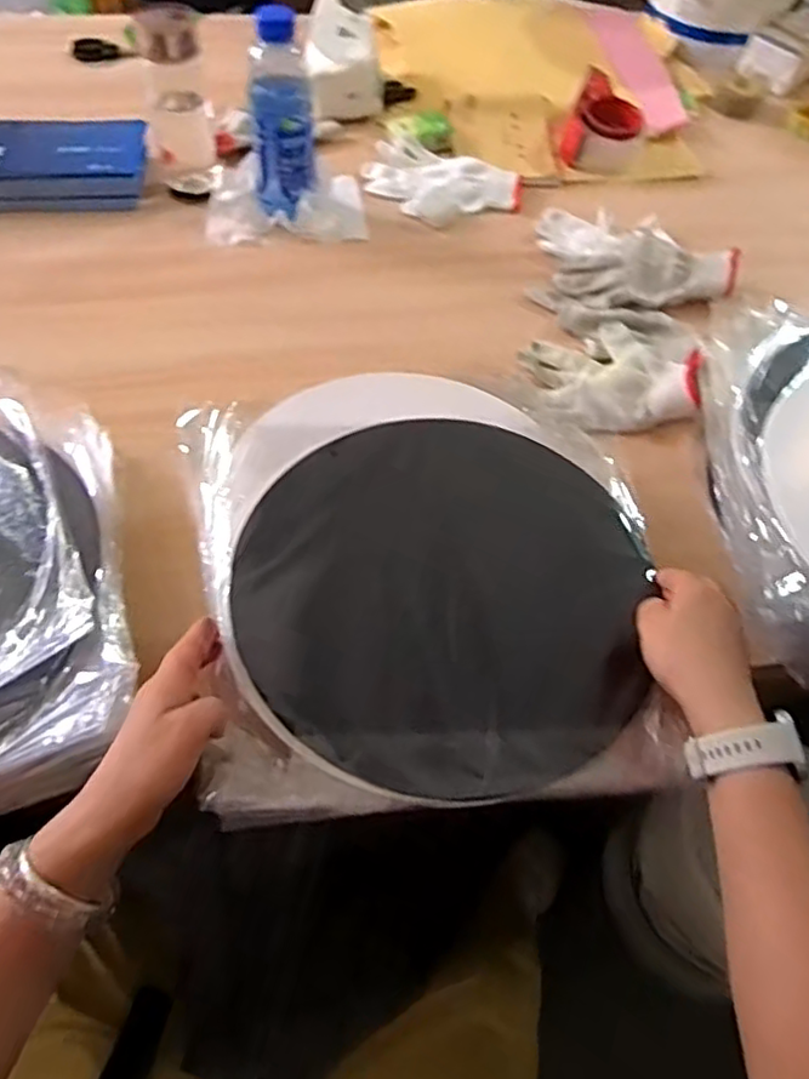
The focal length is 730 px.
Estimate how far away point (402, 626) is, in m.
0.534
